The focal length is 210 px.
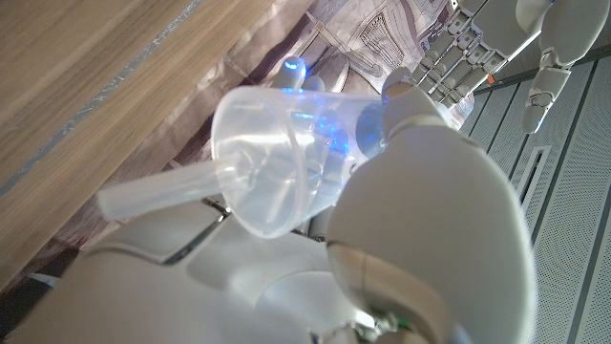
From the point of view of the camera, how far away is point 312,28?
0.677 meters

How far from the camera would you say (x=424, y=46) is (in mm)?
858

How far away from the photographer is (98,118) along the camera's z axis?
30.5 cm

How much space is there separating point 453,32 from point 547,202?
1453mm

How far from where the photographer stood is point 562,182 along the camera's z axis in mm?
1163

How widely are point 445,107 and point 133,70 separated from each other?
43.2cm

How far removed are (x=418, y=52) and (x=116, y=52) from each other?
3.115 ft

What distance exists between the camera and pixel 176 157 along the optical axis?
0.511m

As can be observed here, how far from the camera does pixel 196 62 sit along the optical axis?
452 mm

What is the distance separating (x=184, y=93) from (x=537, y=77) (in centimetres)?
62.2

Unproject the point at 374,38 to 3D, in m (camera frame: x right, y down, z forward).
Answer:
(0.234, -0.464, 0.761)

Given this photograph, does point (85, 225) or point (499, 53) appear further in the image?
point (85, 225)

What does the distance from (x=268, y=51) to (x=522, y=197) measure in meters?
1.568

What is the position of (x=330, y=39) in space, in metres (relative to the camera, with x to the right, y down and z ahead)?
(0.071, -0.424, 0.700)

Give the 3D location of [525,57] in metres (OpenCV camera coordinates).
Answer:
(1.678, -0.872, 1.656)

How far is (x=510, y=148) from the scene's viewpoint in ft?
4.836

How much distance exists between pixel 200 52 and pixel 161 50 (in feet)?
0.416

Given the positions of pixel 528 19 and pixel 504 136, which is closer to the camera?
pixel 528 19

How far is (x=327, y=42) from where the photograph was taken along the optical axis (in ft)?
2.284

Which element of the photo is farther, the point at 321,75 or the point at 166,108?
the point at 321,75

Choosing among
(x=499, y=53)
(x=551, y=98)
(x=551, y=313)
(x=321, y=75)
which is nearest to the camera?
(x=551, y=98)

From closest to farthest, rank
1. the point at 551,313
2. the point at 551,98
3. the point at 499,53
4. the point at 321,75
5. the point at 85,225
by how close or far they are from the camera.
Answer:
the point at 551,98 < the point at 499,53 < the point at 85,225 < the point at 321,75 < the point at 551,313

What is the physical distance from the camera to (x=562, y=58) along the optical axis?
202 mm
